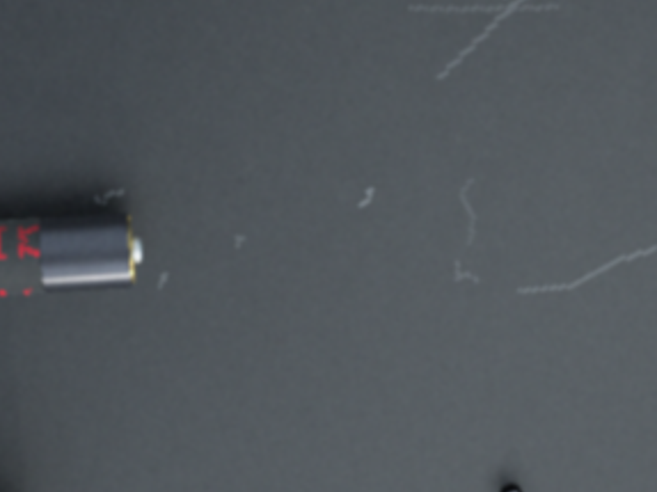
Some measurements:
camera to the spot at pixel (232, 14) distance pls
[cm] 20.3 cm
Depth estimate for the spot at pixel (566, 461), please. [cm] 23.2 cm
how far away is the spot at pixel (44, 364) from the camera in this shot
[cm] 21.6 cm
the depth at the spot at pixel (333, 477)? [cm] 22.8 cm
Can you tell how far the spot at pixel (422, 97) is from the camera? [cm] 21.0 cm
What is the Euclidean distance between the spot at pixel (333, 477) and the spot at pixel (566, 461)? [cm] 3.6 cm
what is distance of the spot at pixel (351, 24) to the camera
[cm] 20.6 cm
